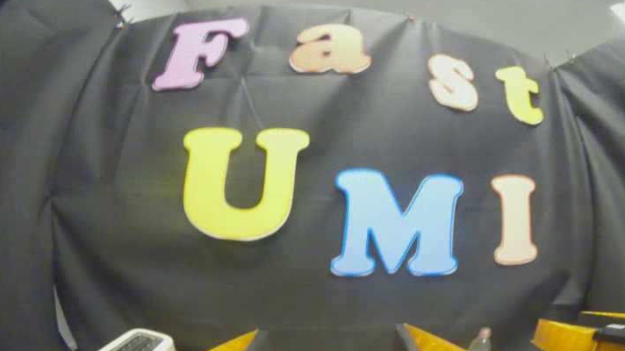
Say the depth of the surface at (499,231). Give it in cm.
71.3 centimetres
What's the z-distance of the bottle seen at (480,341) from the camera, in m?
0.507 metres
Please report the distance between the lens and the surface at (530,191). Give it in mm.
731 millimetres
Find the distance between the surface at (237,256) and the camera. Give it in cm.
71.1 centimetres
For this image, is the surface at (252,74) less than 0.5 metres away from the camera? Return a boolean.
False
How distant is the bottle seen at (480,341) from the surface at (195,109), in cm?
111.2 centimetres
